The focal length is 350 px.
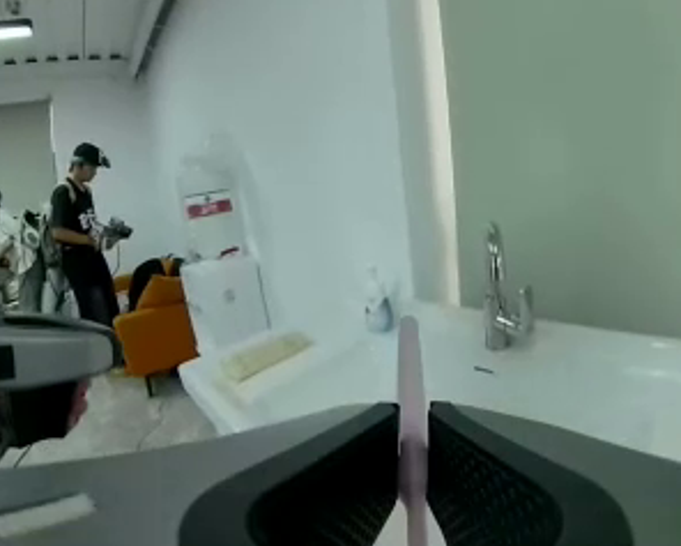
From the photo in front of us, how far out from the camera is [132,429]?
1787 millimetres

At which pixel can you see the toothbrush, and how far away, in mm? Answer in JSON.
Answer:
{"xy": [412, 443], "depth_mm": 104}

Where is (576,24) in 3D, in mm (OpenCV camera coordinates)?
(451, -501, 485)

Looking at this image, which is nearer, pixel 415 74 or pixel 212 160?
pixel 415 74

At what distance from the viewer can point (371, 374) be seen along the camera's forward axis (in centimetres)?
72.6

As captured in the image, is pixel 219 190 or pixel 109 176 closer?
pixel 219 190

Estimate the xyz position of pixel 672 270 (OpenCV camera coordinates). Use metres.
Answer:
(0.619, 0.011, 0.470)

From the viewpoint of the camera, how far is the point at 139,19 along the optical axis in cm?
256.1

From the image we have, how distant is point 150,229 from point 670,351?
4425mm

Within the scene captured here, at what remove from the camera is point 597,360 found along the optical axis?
1.601 ft

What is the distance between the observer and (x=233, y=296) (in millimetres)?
1577

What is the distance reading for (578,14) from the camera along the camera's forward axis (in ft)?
1.554

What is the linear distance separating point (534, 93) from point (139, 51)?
3.889 meters

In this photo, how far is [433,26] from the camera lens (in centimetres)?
74.9

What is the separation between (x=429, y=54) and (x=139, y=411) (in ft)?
7.542

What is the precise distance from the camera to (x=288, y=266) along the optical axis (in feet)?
4.442

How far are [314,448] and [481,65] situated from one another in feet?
2.856

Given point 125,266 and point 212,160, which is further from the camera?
point 125,266
